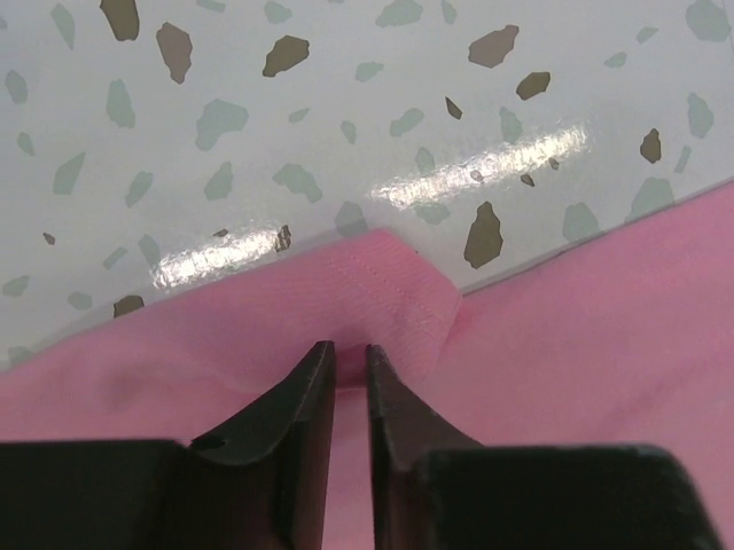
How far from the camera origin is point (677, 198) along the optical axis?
0.174 metres

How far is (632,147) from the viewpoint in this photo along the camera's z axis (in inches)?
6.72

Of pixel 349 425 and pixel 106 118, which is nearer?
pixel 349 425

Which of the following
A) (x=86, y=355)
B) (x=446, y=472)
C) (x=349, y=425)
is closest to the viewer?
(x=446, y=472)

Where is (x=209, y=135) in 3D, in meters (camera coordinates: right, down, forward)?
(-0.061, -0.053, 0.165)

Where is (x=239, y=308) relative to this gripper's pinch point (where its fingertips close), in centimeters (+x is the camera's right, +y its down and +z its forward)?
(-3.9, -1.4, 0.9)

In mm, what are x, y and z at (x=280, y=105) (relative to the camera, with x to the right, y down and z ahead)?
(-35, -64, 165)

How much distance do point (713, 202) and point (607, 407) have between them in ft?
0.299

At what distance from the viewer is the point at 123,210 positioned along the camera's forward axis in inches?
6.57

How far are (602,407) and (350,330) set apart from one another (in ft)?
0.363

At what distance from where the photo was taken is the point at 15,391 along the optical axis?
159mm

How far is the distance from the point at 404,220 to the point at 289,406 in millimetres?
97

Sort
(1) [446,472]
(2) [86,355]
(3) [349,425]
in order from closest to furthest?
(1) [446,472] < (3) [349,425] < (2) [86,355]

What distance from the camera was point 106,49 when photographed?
0.160 m

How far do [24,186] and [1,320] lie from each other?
52 mm

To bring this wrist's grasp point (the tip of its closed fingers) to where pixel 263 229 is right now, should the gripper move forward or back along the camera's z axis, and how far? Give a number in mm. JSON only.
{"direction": "forward", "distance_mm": 21}

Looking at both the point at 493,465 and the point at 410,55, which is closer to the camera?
the point at 493,465

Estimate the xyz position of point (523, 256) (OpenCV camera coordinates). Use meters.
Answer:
(0.058, -0.009, 0.174)

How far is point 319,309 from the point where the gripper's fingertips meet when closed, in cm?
1.9

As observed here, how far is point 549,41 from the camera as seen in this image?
0.165 metres

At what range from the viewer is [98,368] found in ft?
0.511

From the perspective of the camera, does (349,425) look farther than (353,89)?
No

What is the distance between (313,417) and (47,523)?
57 millimetres

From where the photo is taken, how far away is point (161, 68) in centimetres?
16.2

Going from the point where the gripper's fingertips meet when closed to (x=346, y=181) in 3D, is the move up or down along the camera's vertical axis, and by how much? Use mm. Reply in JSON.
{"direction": "up", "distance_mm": 61}

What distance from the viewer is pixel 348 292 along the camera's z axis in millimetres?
155

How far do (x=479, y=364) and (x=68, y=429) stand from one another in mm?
155
